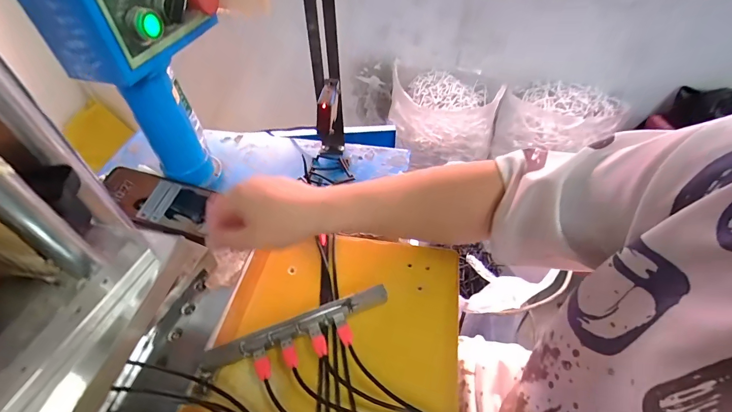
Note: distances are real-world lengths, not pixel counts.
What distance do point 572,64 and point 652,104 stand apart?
12.54 inches

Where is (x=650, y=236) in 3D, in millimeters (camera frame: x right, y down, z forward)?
(208, 22, 266)

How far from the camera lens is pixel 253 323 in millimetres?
410

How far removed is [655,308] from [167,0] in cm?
52.3

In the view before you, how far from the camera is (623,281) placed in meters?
0.291

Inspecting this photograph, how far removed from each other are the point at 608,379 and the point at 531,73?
3.613 feet

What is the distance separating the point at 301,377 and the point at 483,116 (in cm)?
89.3

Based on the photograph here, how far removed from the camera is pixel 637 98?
1.188 m

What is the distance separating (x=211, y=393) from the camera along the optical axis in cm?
34.1

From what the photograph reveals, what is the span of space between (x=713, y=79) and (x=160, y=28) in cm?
152.2

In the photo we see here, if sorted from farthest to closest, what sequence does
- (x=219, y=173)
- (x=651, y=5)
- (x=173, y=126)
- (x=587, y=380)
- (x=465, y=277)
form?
(x=651, y=5) → (x=465, y=277) → (x=219, y=173) → (x=173, y=126) → (x=587, y=380)

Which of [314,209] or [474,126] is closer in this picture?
[314,209]

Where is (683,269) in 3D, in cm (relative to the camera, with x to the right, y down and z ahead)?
(21.4, 4.3, 24.5)

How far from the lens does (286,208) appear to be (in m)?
0.358

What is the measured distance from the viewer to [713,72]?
3.647ft

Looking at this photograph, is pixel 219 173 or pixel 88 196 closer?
pixel 88 196

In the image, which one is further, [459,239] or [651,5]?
[651,5]

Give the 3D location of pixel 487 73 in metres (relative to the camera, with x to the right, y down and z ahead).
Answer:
(0.386, -0.421, 1.151)

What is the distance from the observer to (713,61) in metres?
1.082

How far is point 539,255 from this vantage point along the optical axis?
0.400 metres

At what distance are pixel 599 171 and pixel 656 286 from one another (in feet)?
0.339

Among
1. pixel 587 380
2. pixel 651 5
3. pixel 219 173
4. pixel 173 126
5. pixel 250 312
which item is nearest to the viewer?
pixel 587 380

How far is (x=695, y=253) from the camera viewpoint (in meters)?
0.237
